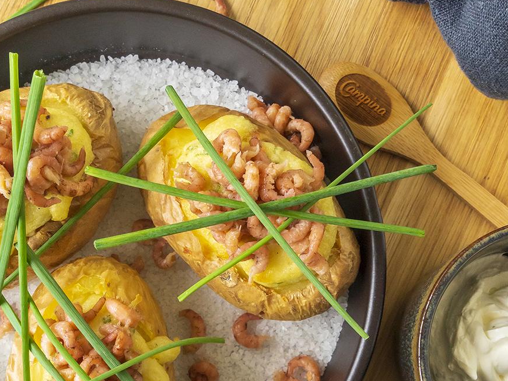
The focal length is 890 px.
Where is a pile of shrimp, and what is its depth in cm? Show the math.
Pixel: (259, 189)
Edges: (249, 98), (267, 266)
Span in the image = √((267 - 249)² + (266 - 98)²) = 169 px
Physical span ≈ 8.3 cm
Distance from the camera = focal length · physical span / span in the image = 890 · 8.3 / 169 = 43.7 cm
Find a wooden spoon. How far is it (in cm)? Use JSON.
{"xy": [409, 144], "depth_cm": 49.2}
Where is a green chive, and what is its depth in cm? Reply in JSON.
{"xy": [21, 223], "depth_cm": 40.3}
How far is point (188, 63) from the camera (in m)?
0.501
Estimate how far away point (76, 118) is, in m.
0.453
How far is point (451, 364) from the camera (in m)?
0.461
